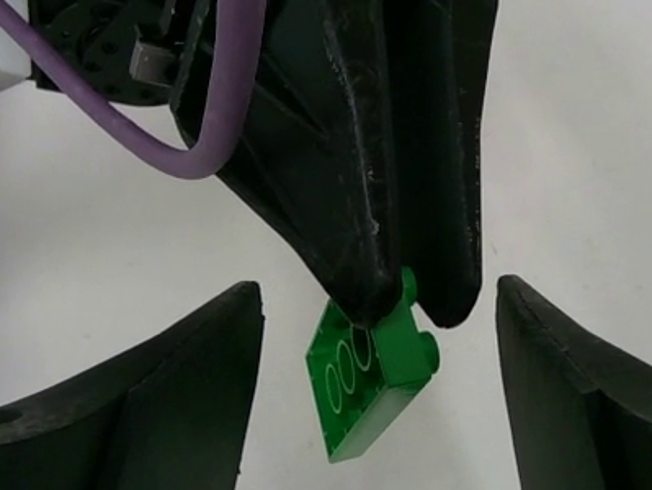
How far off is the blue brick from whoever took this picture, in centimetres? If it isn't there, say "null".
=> null
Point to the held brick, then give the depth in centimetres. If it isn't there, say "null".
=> (x=366, y=384), 14.2cm
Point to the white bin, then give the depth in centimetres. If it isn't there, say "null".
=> null
